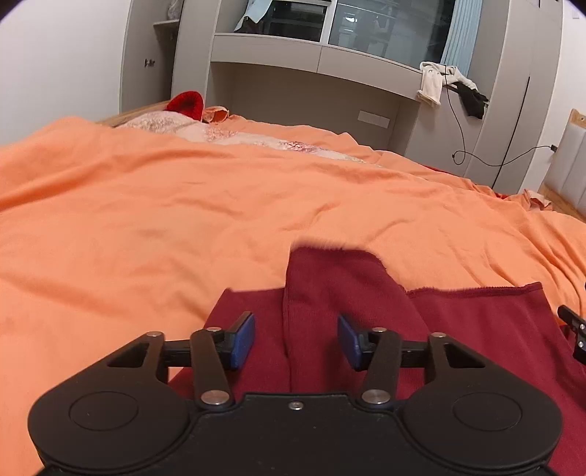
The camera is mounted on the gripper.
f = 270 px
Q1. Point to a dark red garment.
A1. (330, 293)

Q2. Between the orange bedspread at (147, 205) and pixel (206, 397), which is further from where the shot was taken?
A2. The orange bedspread at (147, 205)

